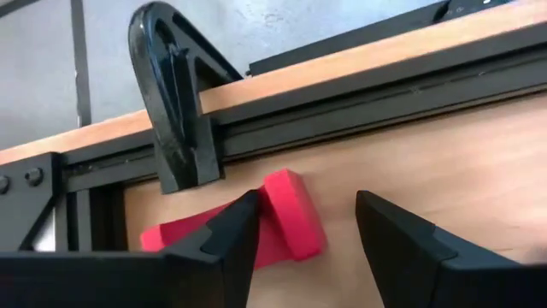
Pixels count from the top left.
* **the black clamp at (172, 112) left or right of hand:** Left
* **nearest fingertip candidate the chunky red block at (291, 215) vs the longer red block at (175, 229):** The chunky red block
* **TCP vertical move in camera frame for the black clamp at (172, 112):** Up
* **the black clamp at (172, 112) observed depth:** 97 mm
